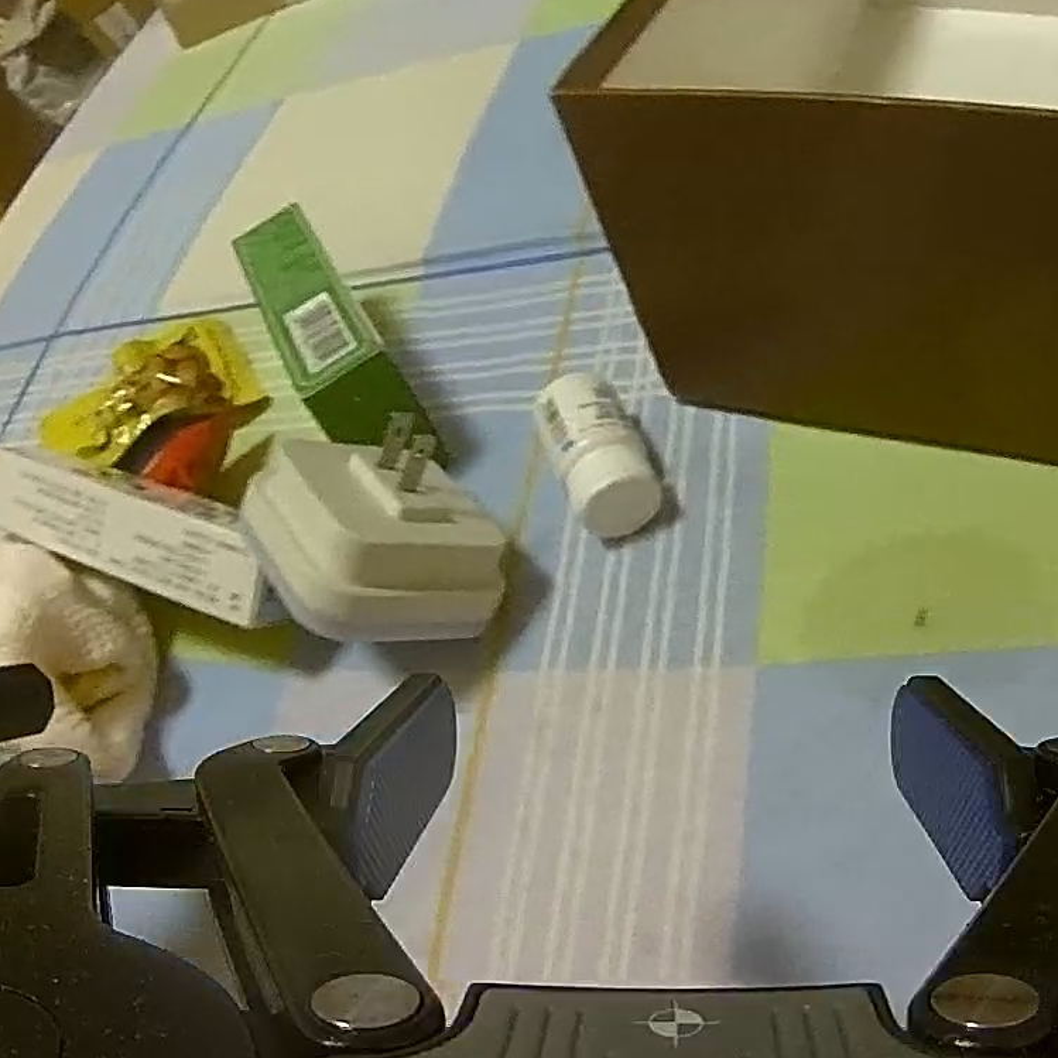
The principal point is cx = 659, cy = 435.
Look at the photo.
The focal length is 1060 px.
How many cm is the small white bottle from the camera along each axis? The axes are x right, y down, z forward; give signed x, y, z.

(-2.3, 0.0, 30.0)

